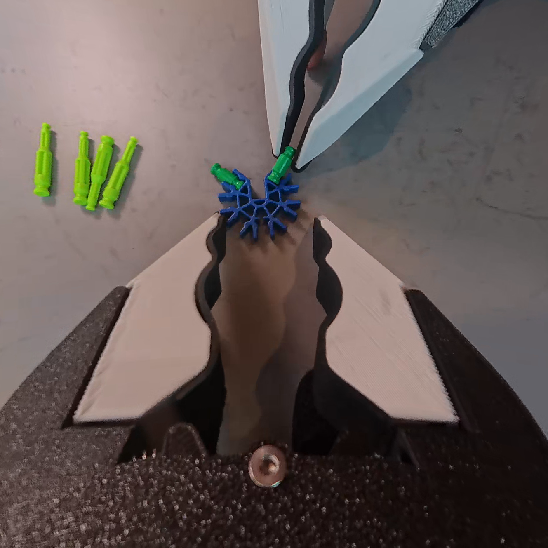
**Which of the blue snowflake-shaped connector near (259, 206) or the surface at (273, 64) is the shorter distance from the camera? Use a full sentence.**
The blue snowflake-shaped connector near (259, 206) and the surface at (273, 64) differ in depth, and the closer of them is the surface at (273, 64).

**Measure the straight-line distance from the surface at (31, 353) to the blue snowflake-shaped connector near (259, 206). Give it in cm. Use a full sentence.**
The distance from the surface at (31, 353) to the blue snowflake-shaped connector near (259, 206) is 11.6 cm.

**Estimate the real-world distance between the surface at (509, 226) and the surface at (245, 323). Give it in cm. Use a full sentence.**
A straight line from the surface at (509, 226) to the surface at (245, 323) would be 13.1 cm long.

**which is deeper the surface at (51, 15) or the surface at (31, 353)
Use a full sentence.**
Between the surface at (51, 15) and the surface at (31, 353), the object deeper in the scene is the surface at (51, 15).

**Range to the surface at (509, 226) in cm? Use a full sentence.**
The depth at the surface at (509, 226) is 15.5 cm.

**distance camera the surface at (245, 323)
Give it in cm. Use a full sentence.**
Seen from the camera, the surface at (245, 323) lies at a depth of 14.6 cm.

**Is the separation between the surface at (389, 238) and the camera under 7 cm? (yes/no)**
no

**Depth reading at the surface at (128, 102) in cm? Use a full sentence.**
The surface at (128, 102) has a depth from the camera of 16.6 cm.

